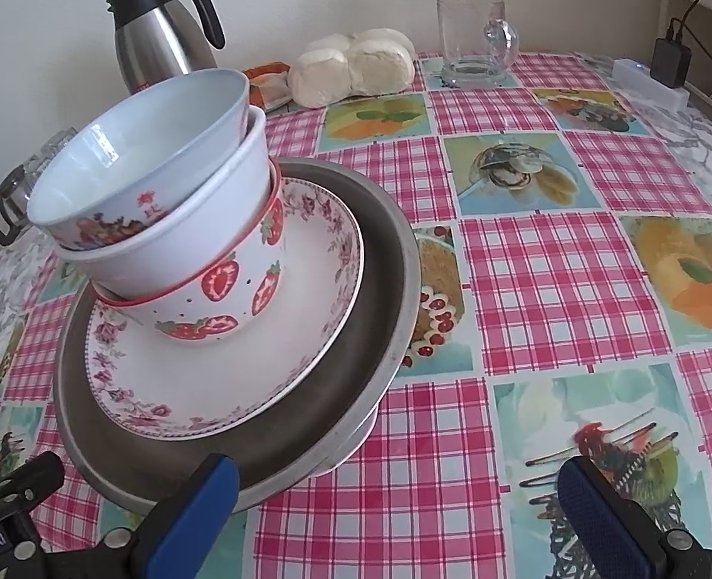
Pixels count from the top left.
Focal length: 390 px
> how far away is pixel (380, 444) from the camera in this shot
18.3 centimetres
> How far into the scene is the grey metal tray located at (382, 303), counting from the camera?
17.6 centimetres
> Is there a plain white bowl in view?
yes
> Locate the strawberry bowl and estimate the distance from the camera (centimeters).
(219, 303), 16.8 centimetres
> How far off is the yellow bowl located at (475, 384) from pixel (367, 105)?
I don't see any yellow bowl in this image.
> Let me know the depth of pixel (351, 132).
38.2 centimetres
